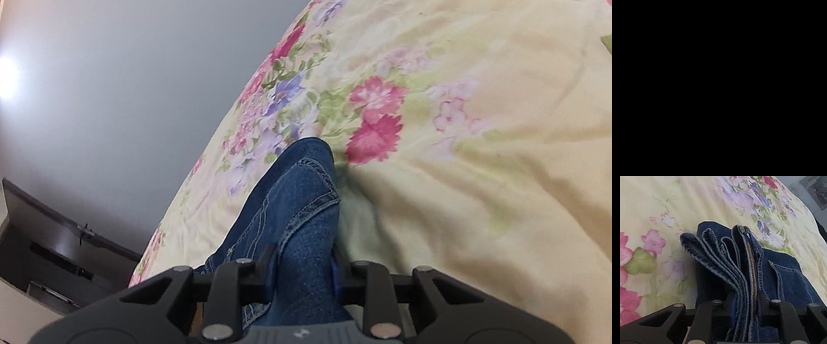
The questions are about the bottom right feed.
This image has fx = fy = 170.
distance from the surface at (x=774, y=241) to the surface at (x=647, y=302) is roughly 0.333m
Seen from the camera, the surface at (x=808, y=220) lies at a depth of 0.766m.
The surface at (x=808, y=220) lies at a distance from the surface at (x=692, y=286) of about 0.754m.
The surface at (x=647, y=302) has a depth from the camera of 0.161m.
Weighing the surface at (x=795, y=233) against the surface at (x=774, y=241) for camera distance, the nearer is the surface at (x=774, y=241).
